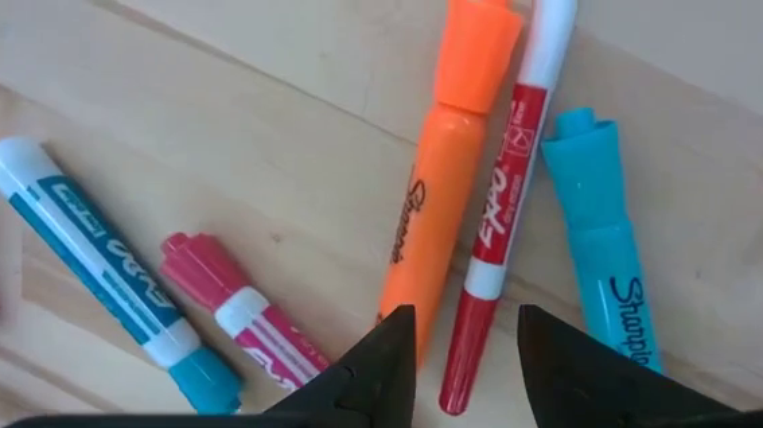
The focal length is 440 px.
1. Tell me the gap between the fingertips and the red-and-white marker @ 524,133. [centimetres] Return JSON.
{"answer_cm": 4.8}
